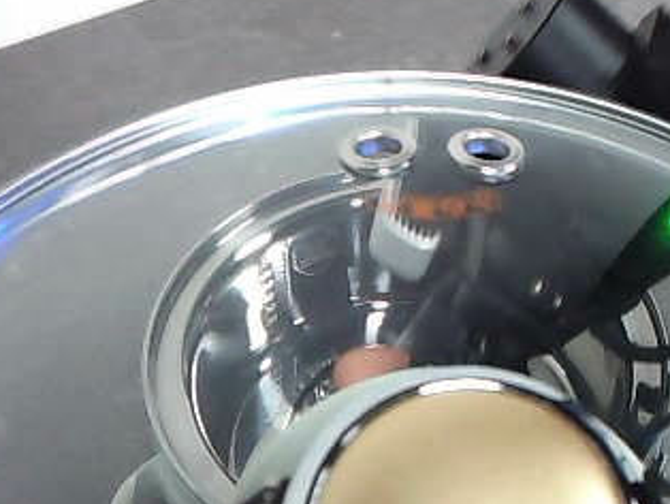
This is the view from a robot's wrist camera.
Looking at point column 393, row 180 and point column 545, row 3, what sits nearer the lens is point column 393, row 180.
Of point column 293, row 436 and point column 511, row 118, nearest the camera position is point column 293, row 436.
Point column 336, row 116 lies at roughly 0.204 meters from the camera.
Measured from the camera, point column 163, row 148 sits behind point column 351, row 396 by 0.078 meters.
